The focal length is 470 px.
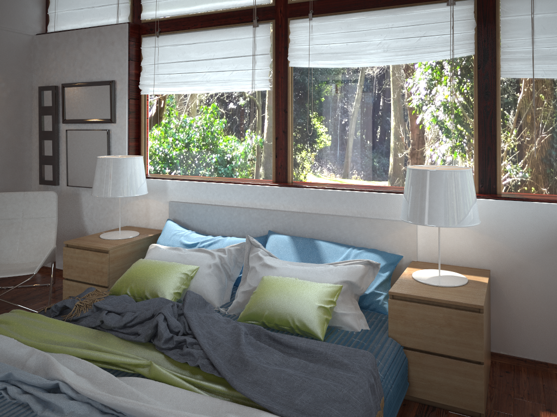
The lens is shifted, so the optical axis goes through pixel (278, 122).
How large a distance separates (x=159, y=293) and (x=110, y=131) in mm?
1789

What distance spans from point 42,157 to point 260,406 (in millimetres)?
3455

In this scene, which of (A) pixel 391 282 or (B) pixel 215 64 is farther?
(B) pixel 215 64

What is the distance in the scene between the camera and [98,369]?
72.8 inches

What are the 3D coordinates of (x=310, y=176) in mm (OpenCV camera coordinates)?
(227, 382, 3336)

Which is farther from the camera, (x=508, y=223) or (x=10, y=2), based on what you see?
(x=10, y=2)

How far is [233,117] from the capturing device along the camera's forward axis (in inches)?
143

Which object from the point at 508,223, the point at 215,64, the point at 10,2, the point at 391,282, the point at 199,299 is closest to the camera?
the point at 199,299

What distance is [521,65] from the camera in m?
2.73

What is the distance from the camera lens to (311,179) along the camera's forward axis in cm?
333

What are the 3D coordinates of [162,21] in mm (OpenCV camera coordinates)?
(-965, -841, 3942)

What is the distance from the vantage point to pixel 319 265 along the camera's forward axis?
8.72 feet

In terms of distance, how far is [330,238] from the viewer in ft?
10.1

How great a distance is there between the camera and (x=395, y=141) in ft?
10.1

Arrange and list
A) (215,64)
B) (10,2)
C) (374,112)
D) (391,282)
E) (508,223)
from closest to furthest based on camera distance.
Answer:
(508,223), (391,282), (374,112), (215,64), (10,2)

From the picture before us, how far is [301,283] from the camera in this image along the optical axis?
7.98 feet

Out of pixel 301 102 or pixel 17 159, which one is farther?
pixel 17 159

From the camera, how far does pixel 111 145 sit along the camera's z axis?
4.00m

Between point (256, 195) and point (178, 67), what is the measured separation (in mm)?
1264

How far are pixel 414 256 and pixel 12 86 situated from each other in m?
3.70

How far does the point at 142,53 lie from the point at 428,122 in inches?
94.3

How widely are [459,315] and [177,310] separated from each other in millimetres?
1286

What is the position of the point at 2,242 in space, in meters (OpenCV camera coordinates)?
(-2.13, 0.93, 3.67)
